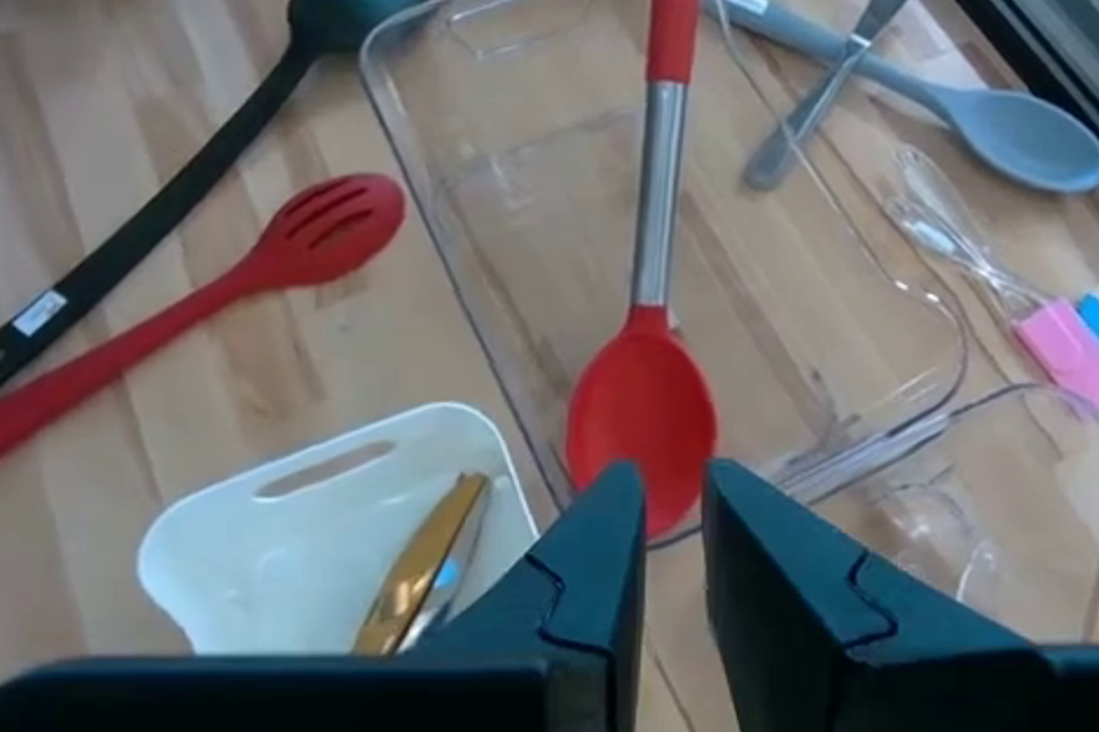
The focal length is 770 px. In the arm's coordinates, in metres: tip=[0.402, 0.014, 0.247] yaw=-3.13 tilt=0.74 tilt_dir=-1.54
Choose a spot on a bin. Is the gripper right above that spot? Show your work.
Bin: pixel (875, 305)
Going straight down, the gripper lands at: (645, 619)
Gap right in the image ≈ 0.125 m
Gap up in the image ≈ 0.161 m
Image right, in the arm's axes = (cos(yaw), sin(yaw)) = (cos(-3.13), sin(-3.13)) = (-1.000, -0.012)
Image up, in the arm's axes = (-sin(yaw), cos(yaw)) = (0.012, -1.000)
Move = gap right × image right + gap up × image up = 0.125 × (-1.000, -0.012) + 0.161 × (0.012, -1.000) = (-0.123, -0.163) m
New position = tip + move = (0.402, 0.014) + (-0.123, -0.163) = (0.279, -0.149) m
Distance to move = √((-0.123)² + (-0.163)²) = 0.204 m
Lined up (within 0.02 m)? 0.204 ≥ 0.02, so no
